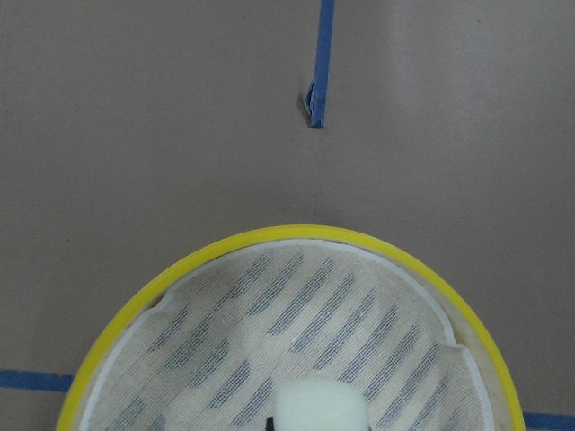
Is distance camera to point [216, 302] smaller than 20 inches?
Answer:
yes
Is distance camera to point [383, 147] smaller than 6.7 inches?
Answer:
no
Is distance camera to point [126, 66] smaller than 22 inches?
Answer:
yes
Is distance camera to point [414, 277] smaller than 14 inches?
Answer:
yes
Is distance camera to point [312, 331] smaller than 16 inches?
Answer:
yes
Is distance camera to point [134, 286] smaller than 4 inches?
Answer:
no
